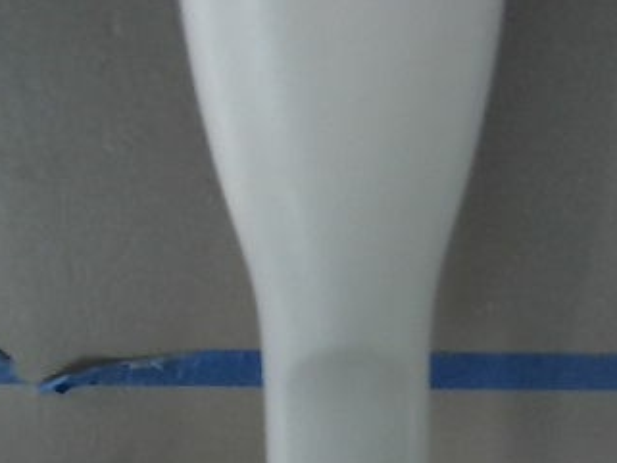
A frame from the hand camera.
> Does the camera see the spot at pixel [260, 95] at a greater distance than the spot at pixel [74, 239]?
No
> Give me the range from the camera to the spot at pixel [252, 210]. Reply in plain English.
Maybe 135 mm.
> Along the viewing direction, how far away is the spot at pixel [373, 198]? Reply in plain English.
Somewhere near 128 mm.
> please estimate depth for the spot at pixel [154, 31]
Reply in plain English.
Close to 160 mm.
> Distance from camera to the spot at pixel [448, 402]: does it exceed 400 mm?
No
